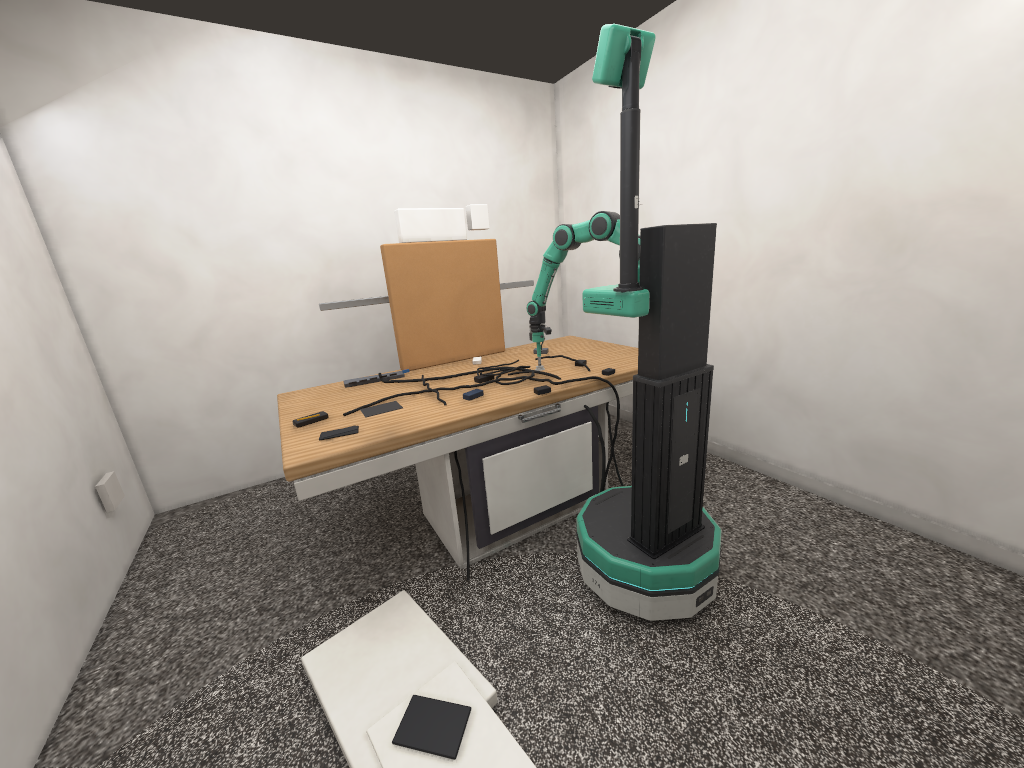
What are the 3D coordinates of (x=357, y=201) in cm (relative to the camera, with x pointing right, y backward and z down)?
(-101.1, -258.2, -119.5)

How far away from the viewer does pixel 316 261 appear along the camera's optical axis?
253.7 centimetres

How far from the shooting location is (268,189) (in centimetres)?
233.0

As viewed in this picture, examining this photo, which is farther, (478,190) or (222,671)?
(478,190)

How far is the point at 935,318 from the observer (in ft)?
5.200

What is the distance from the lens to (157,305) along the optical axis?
2.190 m

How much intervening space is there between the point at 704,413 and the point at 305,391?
75.65 inches

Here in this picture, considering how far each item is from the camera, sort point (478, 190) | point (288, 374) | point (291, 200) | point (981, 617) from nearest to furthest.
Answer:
point (981, 617), point (291, 200), point (288, 374), point (478, 190)

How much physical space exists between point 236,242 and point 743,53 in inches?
114.08

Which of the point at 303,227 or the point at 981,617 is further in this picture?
the point at 303,227

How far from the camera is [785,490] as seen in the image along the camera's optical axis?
2147 mm

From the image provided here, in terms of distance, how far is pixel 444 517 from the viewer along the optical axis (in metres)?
1.813

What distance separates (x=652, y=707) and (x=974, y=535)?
158.6 cm

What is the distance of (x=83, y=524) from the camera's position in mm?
1673

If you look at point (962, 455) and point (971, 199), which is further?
point (962, 455)

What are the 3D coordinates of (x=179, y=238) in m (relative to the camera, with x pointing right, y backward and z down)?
(-1.834, -2.176, -0.802)

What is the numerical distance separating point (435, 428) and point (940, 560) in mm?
2129

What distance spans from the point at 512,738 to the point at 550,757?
118mm

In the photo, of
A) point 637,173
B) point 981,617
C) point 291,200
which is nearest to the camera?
point 637,173

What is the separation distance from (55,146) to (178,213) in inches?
19.32

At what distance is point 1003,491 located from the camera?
1528 mm

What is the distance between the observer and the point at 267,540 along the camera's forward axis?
207.2 centimetres

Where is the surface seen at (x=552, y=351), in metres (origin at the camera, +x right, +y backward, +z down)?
(0.263, -2.565, -0.211)
